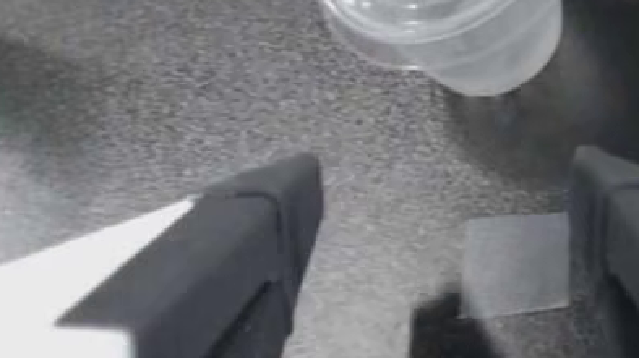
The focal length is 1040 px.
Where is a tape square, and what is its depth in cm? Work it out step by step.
Position in the image: (516, 263)
Edge pixels: (461, 269), (569, 262)
Apparent span = √((569 − 461)² + (269 − 262)²) = 108 px
Actual span ≈ 1.9 cm
Distance = focal length × actual span ÷ apparent span = 1040 × 1.9 ÷ 108 = 18.3 cm
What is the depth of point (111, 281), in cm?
8.0
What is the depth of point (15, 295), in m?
0.078
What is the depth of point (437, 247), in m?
0.180
